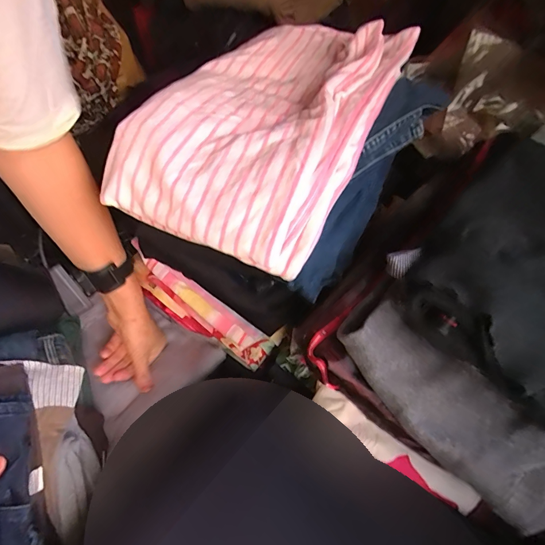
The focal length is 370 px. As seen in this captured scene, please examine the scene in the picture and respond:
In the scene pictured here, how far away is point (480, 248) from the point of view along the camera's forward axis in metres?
0.356

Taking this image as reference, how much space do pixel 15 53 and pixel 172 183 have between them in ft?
0.511

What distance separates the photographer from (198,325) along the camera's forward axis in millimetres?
559

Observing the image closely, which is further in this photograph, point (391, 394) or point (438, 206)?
point (438, 206)

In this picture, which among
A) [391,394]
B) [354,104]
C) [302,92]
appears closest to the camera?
[391,394]

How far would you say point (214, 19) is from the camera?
76.6 cm

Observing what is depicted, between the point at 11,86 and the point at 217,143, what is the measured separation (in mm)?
178

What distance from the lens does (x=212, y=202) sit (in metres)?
0.345

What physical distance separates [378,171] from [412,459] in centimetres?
33.3

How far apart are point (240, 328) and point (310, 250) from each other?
216mm

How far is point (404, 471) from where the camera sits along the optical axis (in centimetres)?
41.7

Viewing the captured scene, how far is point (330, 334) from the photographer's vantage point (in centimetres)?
37.8

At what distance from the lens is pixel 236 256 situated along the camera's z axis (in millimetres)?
336

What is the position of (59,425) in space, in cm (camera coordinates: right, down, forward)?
(-26.7, 19.2, 46.1)

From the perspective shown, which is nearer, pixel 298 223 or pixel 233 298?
pixel 298 223

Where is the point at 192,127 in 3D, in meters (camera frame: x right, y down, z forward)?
(-0.083, -0.150, 0.382)

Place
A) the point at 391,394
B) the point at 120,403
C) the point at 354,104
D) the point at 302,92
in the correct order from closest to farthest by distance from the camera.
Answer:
the point at 391,394
the point at 354,104
the point at 302,92
the point at 120,403

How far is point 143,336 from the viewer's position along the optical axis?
1.672 feet

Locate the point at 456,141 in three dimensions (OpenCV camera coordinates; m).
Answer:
(0.328, -0.232, 0.656)

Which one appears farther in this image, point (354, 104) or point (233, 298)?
point (233, 298)

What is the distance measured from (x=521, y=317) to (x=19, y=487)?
0.547 m

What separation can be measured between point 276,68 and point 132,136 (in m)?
0.218

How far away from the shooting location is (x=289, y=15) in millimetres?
745
